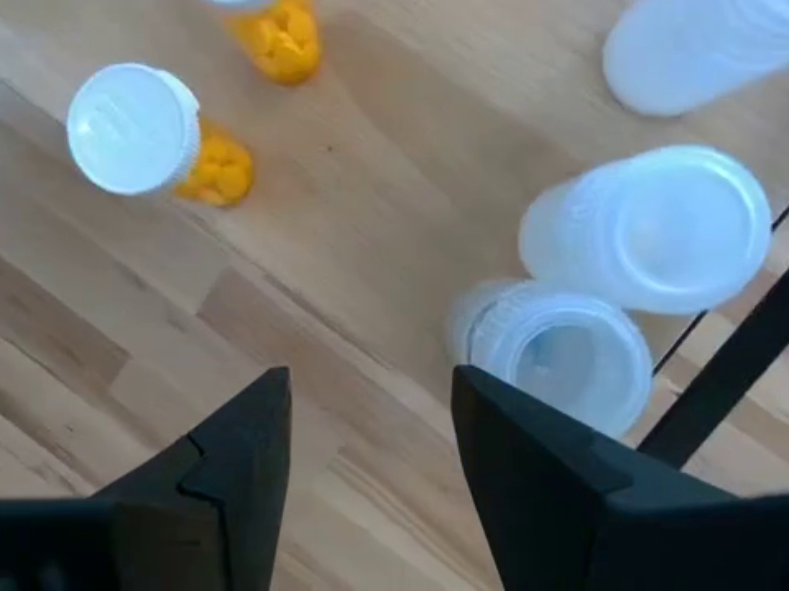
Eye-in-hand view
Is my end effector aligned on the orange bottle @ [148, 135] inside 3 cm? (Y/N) N
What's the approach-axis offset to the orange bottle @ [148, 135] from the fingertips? 0.6 in
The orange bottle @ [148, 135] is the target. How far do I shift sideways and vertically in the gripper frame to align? left 1.8 in and up 1.9 in
